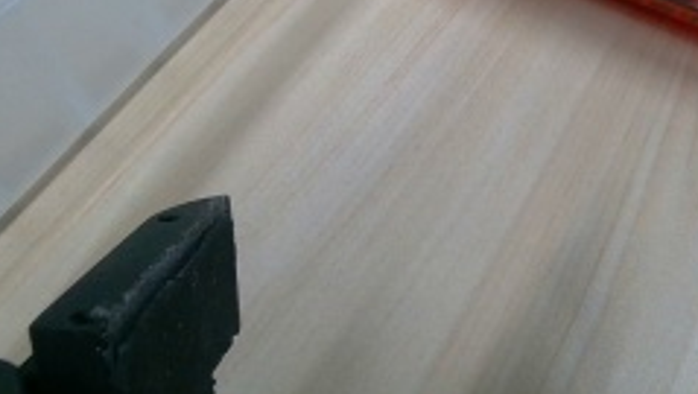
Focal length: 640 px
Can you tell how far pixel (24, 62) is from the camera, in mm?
approximately 125 mm
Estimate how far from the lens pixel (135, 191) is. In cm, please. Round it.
approximately 15 cm
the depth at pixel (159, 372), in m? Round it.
approximately 0.07 m
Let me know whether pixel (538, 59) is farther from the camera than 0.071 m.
yep
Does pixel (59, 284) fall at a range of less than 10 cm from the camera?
nope
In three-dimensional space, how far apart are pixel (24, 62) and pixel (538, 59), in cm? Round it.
approximately 12 cm
